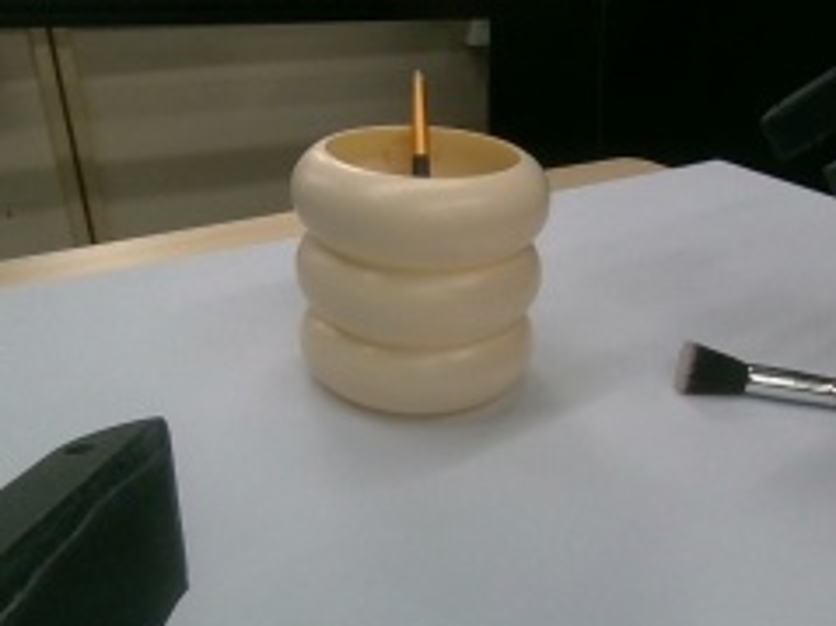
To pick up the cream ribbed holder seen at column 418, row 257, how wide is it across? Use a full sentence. Width-wise, the cream ribbed holder seen at column 418, row 257 comes in at 0.095 meters.
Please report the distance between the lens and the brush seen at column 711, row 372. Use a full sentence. The distance between the camera and the brush seen at column 711, row 372 comes out to 0.340 meters.
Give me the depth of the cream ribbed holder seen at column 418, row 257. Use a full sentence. In camera coordinates, the cream ribbed holder seen at column 418, row 257 has a depth of 0.273 meters.
